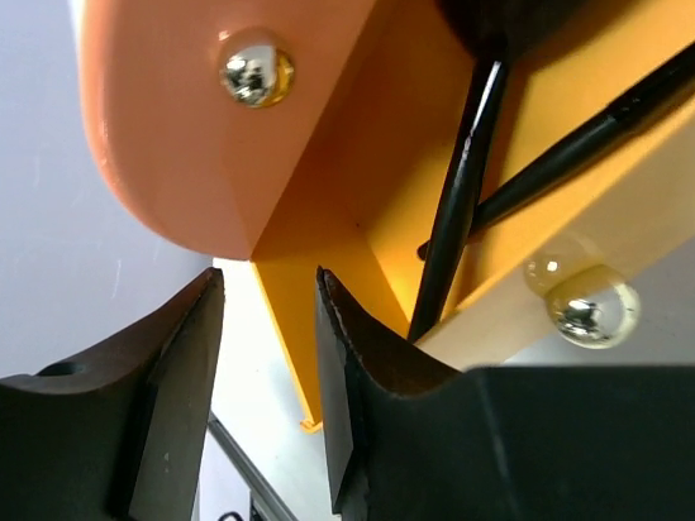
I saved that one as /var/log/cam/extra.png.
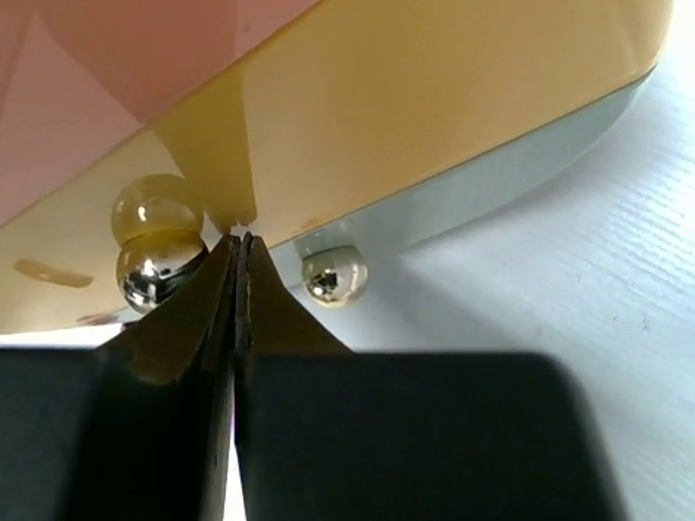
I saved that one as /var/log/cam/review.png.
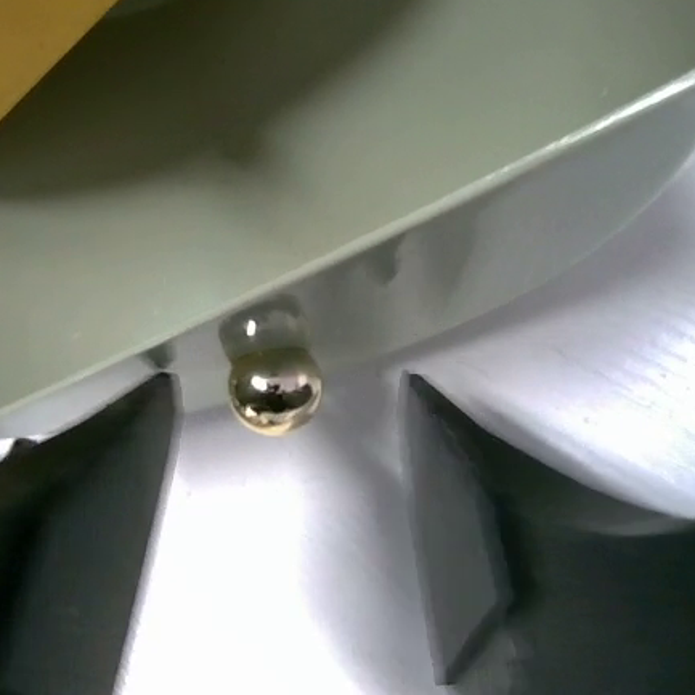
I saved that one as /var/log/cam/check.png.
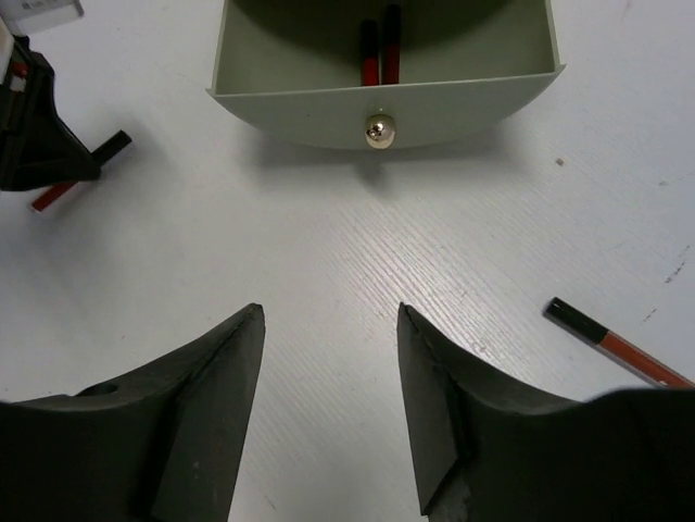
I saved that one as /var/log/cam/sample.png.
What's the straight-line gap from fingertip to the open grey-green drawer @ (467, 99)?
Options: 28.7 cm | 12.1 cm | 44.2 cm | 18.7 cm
18.7 cm

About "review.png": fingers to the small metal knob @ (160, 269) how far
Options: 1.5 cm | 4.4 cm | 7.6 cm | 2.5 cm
2.5 cm

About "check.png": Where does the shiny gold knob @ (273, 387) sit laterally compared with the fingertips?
0.3 cm left

